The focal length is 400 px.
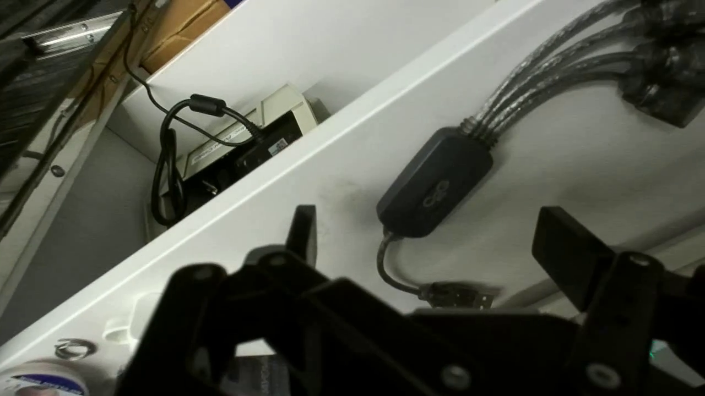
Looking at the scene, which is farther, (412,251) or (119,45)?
(119,45)

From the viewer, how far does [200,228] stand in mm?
183

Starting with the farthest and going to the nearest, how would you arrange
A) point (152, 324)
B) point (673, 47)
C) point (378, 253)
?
1. point (378, 253)
2. point (673, 47)
3. point (152, 324)

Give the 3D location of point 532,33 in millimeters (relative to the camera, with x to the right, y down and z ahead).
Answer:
(70, -65, 158)

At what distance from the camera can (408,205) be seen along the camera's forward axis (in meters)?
0.187

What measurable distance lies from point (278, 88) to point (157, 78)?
0.446ft

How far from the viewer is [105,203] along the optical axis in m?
0.404

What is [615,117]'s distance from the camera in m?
0.186

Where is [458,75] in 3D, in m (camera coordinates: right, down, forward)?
(0.042, -0.050, 0.162)

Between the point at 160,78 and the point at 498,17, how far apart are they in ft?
1.359

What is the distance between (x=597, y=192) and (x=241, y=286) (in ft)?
0.634

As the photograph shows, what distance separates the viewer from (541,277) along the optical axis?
25.1 cm

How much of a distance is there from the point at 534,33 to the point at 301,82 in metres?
0.362

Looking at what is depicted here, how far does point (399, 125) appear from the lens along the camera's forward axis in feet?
0.557

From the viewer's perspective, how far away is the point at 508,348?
85 mm

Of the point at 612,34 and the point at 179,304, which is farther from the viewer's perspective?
the point at 612,34

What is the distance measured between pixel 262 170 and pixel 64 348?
0.469ft

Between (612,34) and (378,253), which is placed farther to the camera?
(378,253)

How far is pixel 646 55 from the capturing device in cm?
16.0

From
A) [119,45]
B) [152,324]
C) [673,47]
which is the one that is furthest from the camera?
[119,45]

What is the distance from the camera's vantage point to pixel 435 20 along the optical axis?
1.532ft

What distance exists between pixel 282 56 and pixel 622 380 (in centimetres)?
45.9

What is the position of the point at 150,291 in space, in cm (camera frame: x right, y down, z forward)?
(-10.0, 4.6, 20.0)
